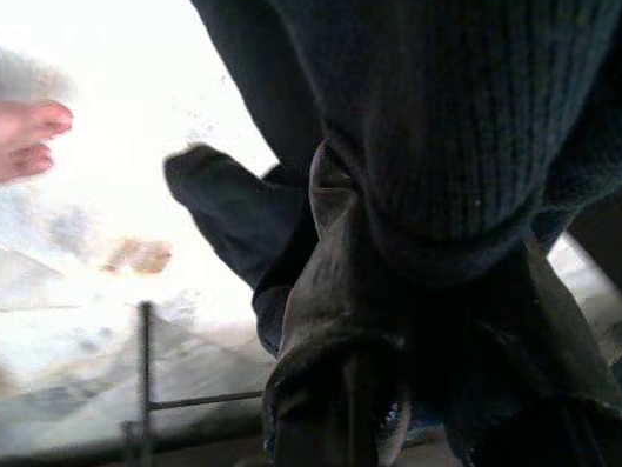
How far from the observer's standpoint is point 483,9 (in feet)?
0.212

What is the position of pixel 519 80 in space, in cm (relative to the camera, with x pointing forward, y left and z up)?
(6.8, -3.0, 2.2)

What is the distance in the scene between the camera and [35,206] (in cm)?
91.0

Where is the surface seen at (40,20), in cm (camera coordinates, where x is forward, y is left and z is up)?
(69.4, 38.6, 30.5)

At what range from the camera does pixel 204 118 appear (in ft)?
2.836

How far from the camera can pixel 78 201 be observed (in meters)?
0.929

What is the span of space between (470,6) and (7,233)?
1.056m

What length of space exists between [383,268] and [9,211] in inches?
39.77

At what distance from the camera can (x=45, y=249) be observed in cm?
98.9

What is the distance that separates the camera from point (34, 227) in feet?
3.089

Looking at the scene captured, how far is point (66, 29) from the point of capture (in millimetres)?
712

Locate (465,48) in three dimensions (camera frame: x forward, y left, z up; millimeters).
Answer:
(68, -23, 27)

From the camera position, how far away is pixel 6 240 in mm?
944

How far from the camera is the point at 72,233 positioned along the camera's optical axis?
3.217ft
